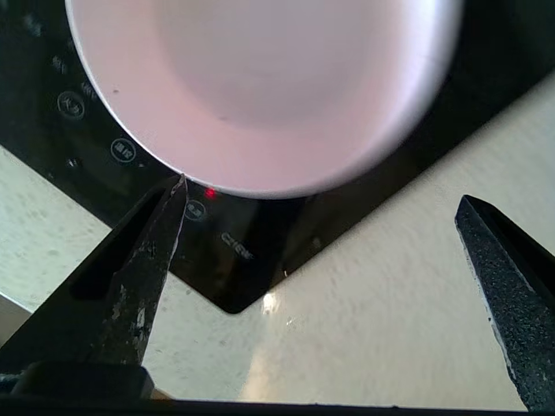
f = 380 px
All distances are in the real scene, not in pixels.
The Euclidean distance from the spot at pixel (370, 306) to the spot at pixel (259, 176) measures 14.4 centimeters.
The spot at pixel (173, 297) has a depth from the camera of 25.0 centimeters.
Comparing the spot at pixel (526, 277) and the spot at pixel (240, 27), the more distant object is the spot at pixel (240, 27).
For the spot at pixel (370, 306) versus the spot at pixel (259, 176), the deeper object is the spot at pixel (370, 306).
